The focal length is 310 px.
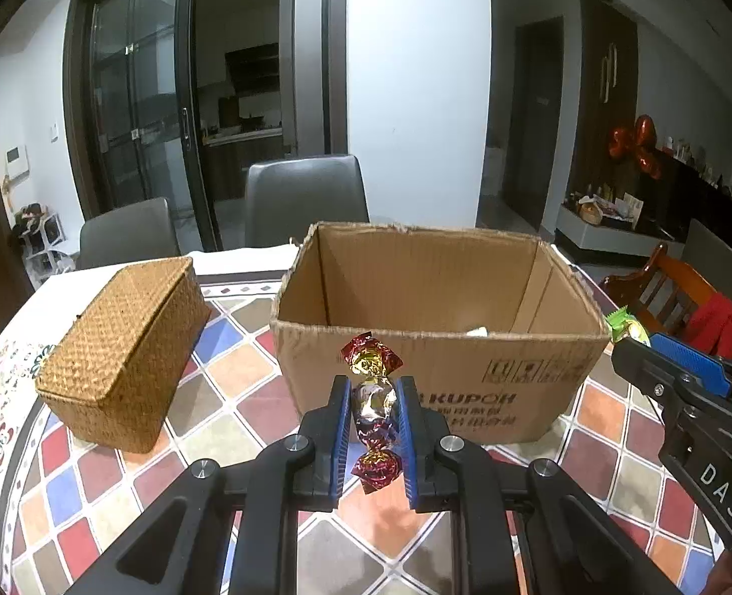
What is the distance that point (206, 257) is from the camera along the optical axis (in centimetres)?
58.7

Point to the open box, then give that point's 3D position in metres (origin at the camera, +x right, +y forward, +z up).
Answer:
[437, 367], at (0.044, 0.185, -0.044)

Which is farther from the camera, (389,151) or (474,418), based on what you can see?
(389,151)

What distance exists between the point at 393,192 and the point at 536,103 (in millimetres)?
2275

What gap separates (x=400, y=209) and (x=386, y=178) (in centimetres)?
16.5

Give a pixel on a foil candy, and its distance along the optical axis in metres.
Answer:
[372, 403], 0.105 metres

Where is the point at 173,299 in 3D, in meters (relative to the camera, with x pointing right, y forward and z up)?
(-0.235, 0.325, -0.001)

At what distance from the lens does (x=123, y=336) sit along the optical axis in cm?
25.2

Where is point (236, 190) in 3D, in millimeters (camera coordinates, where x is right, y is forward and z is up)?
(-1455, 3114, 1208)

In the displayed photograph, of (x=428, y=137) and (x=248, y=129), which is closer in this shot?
(x=428, y=137)

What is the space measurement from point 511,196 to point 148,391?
353.1 centimetres

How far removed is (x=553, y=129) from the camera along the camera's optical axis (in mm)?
2050

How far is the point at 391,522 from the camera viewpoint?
0.203 m

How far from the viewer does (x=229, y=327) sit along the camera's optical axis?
406mm

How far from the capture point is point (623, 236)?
1.754 m

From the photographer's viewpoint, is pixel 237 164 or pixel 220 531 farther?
pixel 237 164

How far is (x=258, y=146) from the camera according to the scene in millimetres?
2878

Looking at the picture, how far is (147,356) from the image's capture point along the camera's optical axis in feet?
0.861

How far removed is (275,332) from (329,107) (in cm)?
118.9
